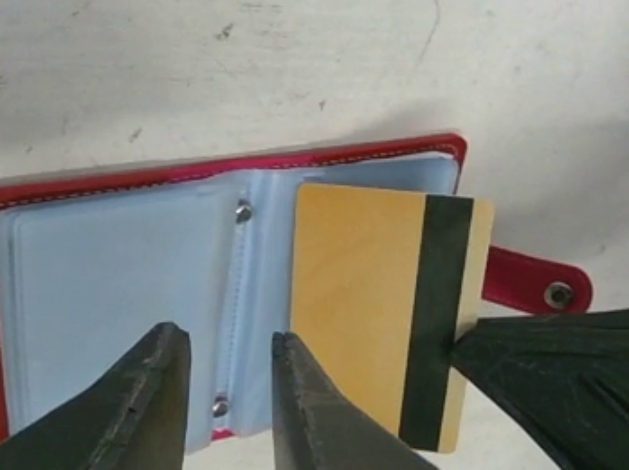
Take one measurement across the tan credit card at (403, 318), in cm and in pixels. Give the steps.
Real span ≈ 5.2 cm
Endpoints: (292, 308), (469, 325)
Span in pixels = √((469 − 292)² + (325 − 308)²) = 178 px
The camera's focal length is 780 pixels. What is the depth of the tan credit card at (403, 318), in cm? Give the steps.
Depth = focal length × real span ÷ span in pixels = 780 × 5.2 ÷ 178 = 22.8 cm
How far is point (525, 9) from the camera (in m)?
0.234
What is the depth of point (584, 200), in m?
0.297
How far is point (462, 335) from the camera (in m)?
0.226
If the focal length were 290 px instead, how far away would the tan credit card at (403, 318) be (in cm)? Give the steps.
Depth = focal length × real span ÷ span in pixels = 290 × 5.2 ÷ 178 = 8.5 cm
